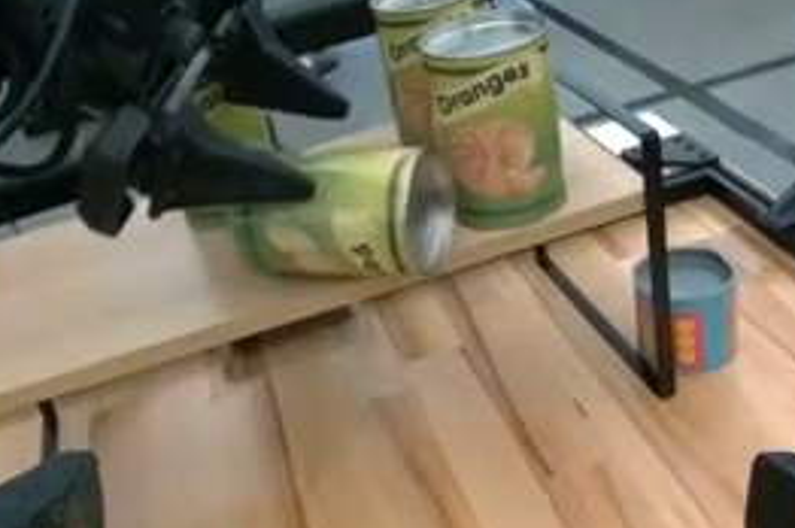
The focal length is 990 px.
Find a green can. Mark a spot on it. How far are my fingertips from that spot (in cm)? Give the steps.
Where the fingertips would meet: at (442, 489), depth ≈ 10.9 cm
Green can: at (487, 50), depth ≈ 49.1 cm
Forward = object depth − fingertip depth = 49.1 − 10.9 = 38.2 cm
Right of the fingertips ≈ 5.9 cm
Down from the fingertips ≈ -15.3 cm
Total distance = √(forward² + right² + down²) = √(38.2² + 5.9² + (-15.3)²) = 41.6 cm
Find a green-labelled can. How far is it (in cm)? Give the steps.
Pixel: (371, 226)
Edge pixels: (238, 212), (453, 212)
Size in the image = 453 − 238 = 215 px
True size ≈ 11.4 cm
Distance = focal length × true size ÷ size in the image = 990 × 11.4 ÷ 215 = 52.5 cm
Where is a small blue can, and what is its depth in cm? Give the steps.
Pixel: (702, 277)
Edge pixels: (685, 250), (685, 371)
Size in the image = 371 − 250 = 121 px
True size ≈ 7.8 cm
Distance = focal length × true size ÷ size in the image = 990 × 7.8 ÷ 121 = 63.8 cm
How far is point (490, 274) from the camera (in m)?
0.783
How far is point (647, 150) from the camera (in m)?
0.527
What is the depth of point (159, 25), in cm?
46.3
